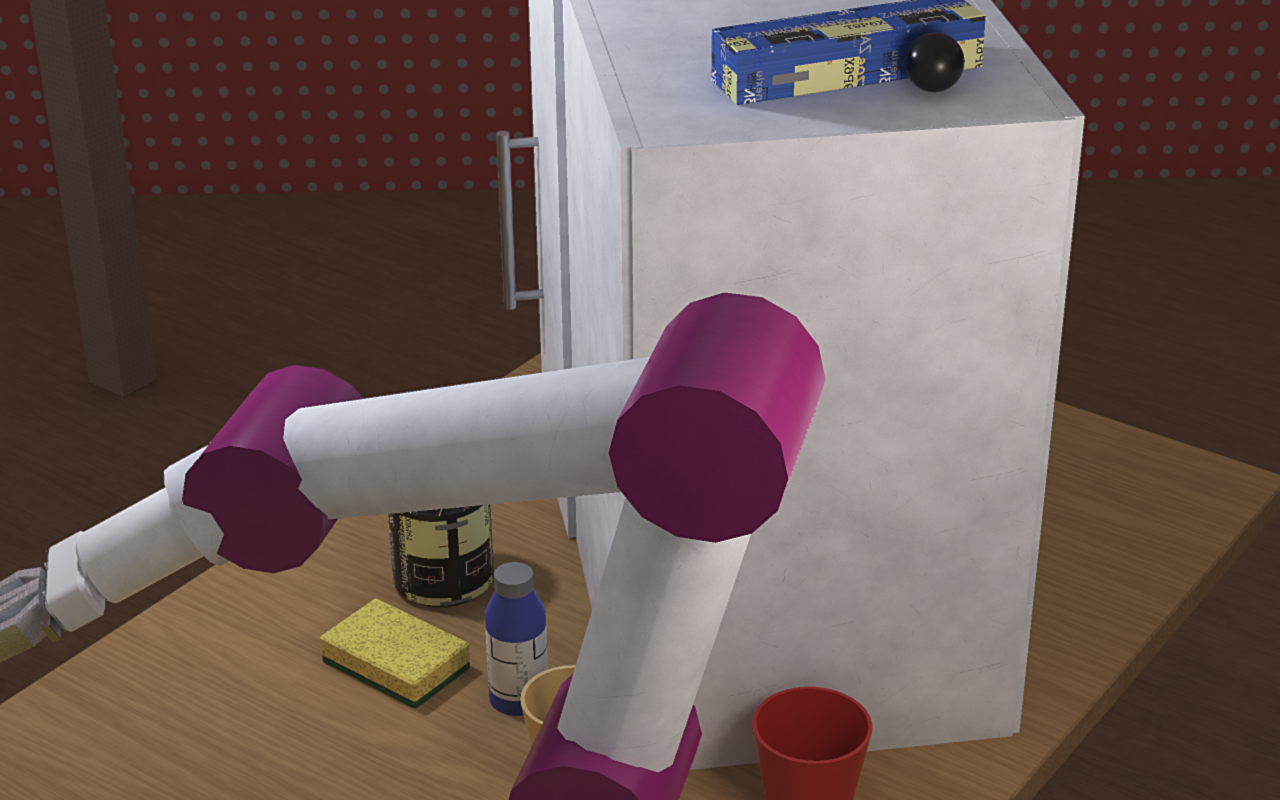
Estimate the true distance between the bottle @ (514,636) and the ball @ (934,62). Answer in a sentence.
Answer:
The distance of the bottle @ (514,636) from the ball @ (934,62) is about 0.55 m.
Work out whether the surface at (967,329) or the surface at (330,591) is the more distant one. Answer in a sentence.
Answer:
Seen from the camera, of the surface at (967,329) and the surface at (330,591) the further one is the surface at (330,591).
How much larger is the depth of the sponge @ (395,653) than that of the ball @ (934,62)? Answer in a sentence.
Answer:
Measured from the camera, the sponge @ (395,653) sits behind the ball @ (934,62) by 0.31 m.
